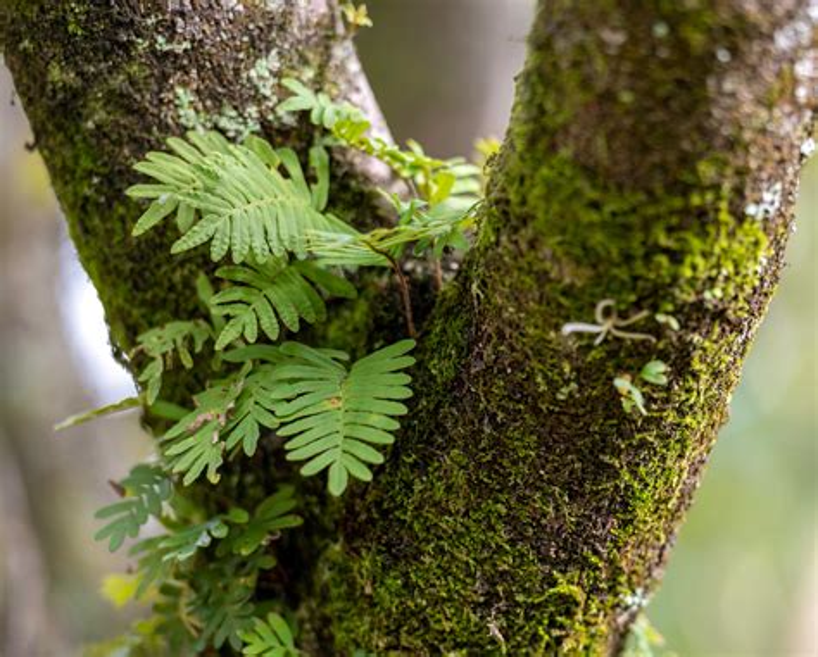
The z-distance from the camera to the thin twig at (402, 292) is 51.7 centimeters.
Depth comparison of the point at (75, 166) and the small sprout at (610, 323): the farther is the point at (75, 166).
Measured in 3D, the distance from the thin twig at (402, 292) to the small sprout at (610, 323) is 12.3 centimeters.
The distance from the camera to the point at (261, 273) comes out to 49.1 centimeters.
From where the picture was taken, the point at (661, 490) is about 47.3 centimeters away.
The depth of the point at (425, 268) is 53.9 centimeters.
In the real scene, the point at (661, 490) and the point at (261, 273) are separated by 17.7 centimeters, point to point.
